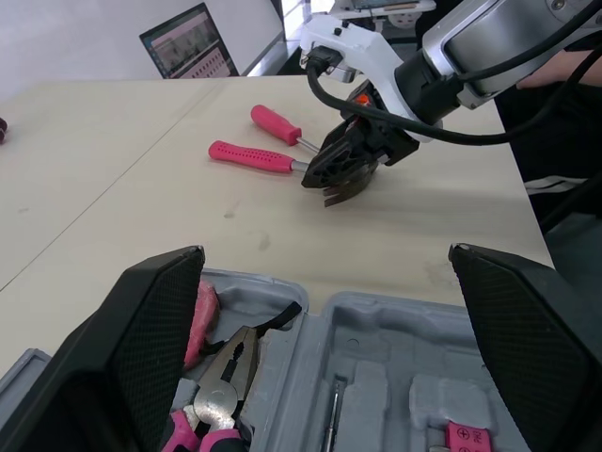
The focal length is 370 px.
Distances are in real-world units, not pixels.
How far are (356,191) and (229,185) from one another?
0.412 ft

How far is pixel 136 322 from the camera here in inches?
2.46

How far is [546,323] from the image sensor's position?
6.4 cm

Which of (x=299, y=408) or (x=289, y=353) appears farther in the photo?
(x=289, y=353)

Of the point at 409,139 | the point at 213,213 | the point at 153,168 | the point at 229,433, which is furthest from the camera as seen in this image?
the point at 153,168

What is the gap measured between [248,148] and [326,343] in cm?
24.5

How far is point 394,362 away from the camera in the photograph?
19.3 centimetres

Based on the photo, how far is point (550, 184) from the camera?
2.781 ft

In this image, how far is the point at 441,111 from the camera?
0.790ft

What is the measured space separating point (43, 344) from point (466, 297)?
26.2cm

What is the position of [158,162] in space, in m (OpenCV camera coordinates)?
(-0.161, -0.074, 0.420)

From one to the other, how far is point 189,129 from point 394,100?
31.5cm

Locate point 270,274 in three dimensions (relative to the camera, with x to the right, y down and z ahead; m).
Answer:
(-0.021, 0.033, 0.260)

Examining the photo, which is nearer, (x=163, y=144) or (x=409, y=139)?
(x=409, y=139)

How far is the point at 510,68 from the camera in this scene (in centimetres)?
20.7

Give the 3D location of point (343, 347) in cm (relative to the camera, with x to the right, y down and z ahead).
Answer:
(2.3, 6.4, 20.0)

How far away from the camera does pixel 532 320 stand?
0.219 ft

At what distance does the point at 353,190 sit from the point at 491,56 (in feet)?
0.465

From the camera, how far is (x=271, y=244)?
287 millimetres

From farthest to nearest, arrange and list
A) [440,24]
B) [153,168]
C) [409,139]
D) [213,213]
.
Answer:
[153,168] > [213,213] > [409,139] > [440,24]

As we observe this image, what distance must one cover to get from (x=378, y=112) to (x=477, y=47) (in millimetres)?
66

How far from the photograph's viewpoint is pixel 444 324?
0.655ft

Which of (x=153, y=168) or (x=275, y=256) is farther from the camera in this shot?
(x=153, y=168)
